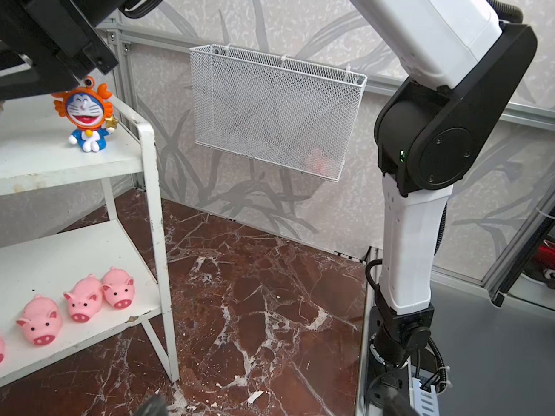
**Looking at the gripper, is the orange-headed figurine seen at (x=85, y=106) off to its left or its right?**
Left.

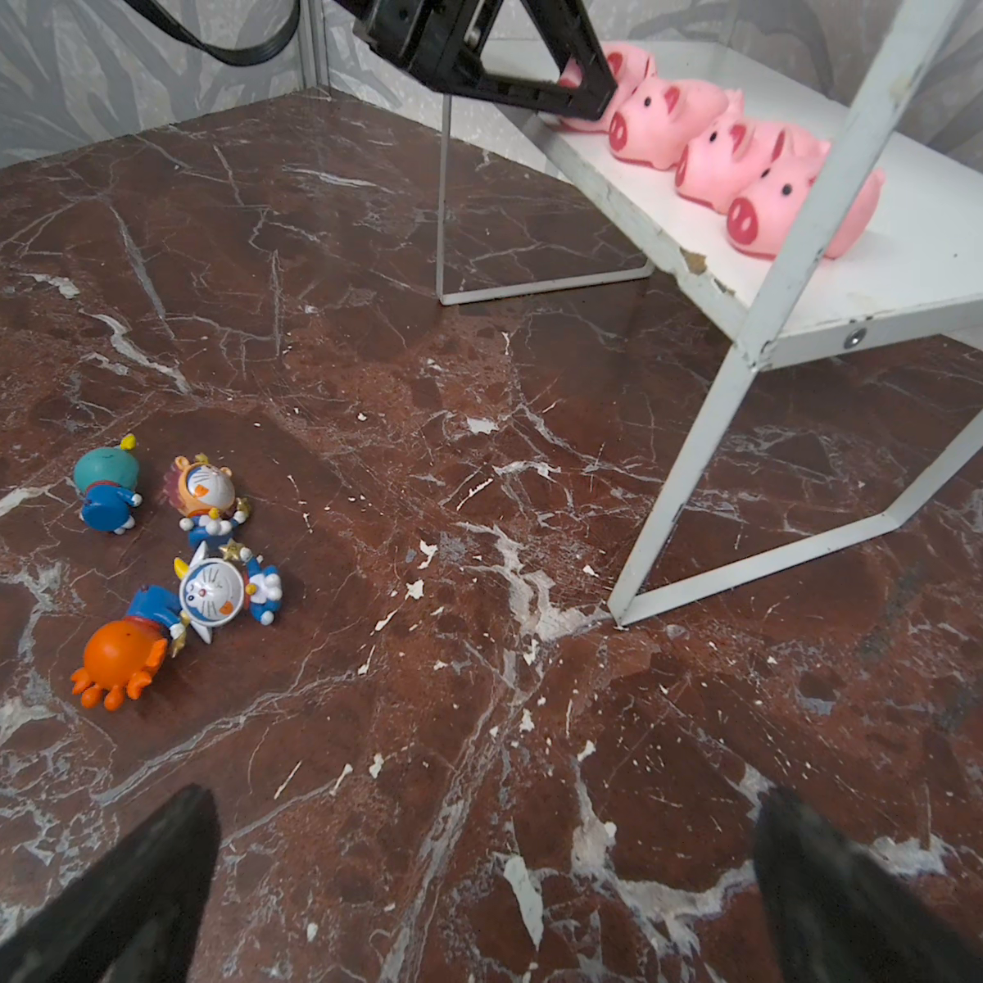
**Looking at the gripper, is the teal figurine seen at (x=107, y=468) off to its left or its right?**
Left.

